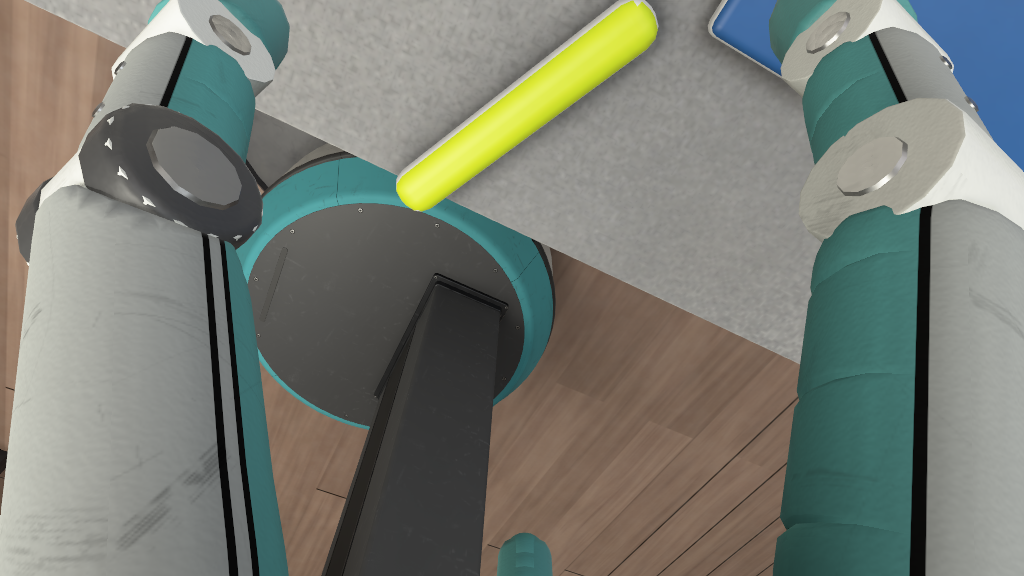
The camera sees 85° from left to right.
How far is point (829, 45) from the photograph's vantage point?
7.9 cm

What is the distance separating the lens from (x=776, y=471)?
1547 mm

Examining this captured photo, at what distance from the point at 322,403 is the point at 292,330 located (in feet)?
0.589

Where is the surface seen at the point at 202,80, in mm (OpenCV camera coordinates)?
(-40, -27, 71)

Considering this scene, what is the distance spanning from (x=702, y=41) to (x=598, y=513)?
1597 mm

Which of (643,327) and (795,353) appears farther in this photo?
(643,327)

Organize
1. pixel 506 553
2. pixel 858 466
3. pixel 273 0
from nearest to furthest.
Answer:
pixel 858 466
pixel 273 0
pixel 506 553

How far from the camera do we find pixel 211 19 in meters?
0.081

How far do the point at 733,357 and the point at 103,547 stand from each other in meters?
1.425

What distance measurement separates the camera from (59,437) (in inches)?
1.64

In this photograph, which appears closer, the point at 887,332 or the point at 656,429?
the point at 887,332

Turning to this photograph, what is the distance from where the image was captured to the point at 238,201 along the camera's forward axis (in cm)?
6.4

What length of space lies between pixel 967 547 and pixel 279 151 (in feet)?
3.947

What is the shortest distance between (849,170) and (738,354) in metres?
1.381

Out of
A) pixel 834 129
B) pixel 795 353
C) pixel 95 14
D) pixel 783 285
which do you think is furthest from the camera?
pixel 795 353

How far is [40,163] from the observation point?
3.688ft

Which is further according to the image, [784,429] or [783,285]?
[784,429]

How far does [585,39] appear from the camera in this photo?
27.6 centimetres

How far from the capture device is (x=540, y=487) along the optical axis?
160.8cm

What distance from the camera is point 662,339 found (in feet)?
4.319

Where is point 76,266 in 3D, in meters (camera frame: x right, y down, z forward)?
(-0.038, -0.002, 0.049)

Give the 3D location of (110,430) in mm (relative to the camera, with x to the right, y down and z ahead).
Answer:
(-30, 11, 42)

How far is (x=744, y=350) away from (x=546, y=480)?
0.664 m
